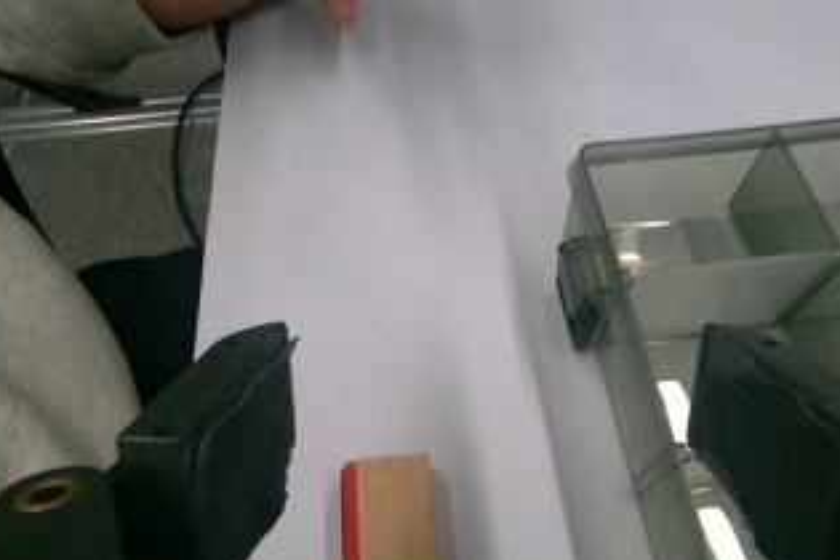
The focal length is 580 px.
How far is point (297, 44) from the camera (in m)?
0.269
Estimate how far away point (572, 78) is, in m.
0.254
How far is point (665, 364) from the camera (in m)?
0.188
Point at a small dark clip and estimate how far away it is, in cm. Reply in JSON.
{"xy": [580, 289], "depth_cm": 16.8}
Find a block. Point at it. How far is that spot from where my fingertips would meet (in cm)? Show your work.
Where the fingertips would meet: pixel (490, 353), depth ≈ 11.2 cm
Block: pixel (393, 526), depth ≈ 15.1 cm
Ahead = object depth - fingertip depth = 15.1 - 11.2 = 3.9 cm
Right of the fingertips ≈ -2.2 cm
Down from the fingertips ≈ 4.7 cm
Distance = √(ahead² + right² + down²) = √(3.9² + (-2.2)² + 4.7²) = 6.5 cm
